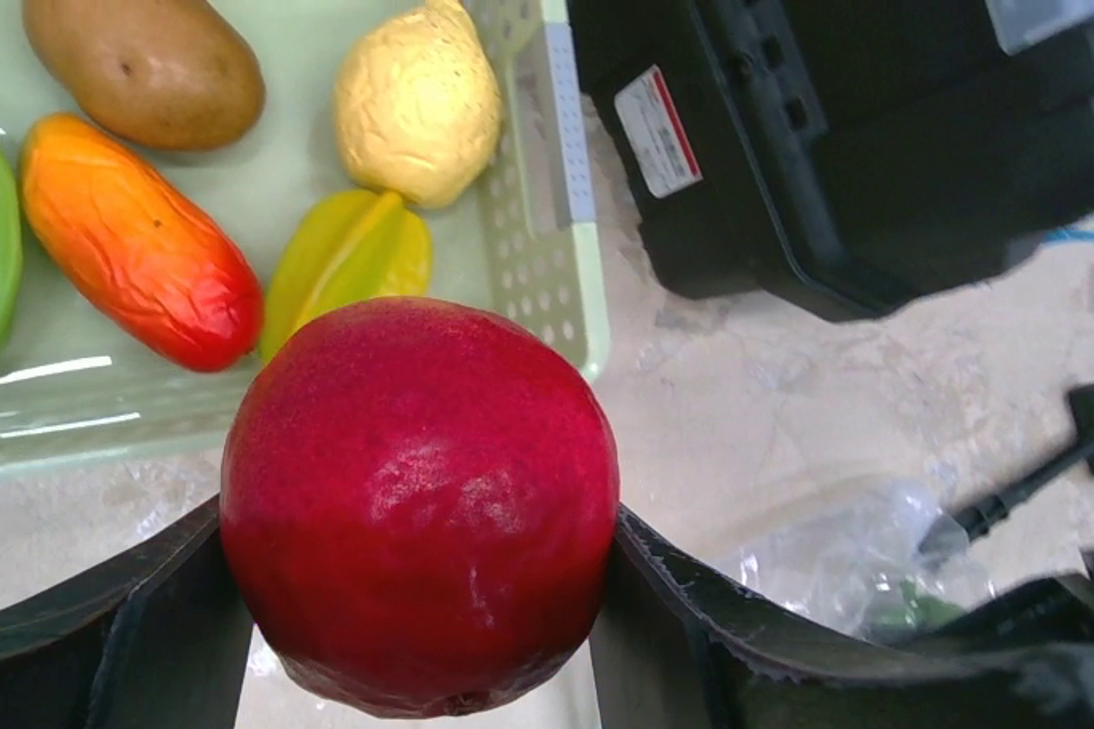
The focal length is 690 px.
| gripper opening for the smooth red round fruit near (419, 475) | 0.062 m |
